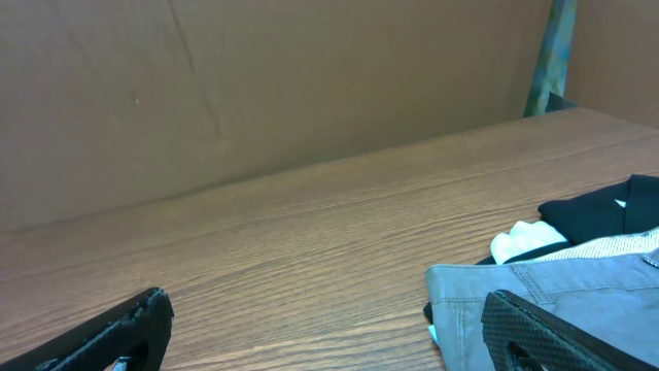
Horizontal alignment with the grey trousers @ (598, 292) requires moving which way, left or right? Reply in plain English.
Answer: Right!
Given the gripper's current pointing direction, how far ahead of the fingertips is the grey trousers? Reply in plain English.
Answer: 4.9 inches or so.
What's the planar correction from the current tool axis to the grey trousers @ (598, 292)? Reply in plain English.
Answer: Go 8.1 inches right and 4.3 inches down.
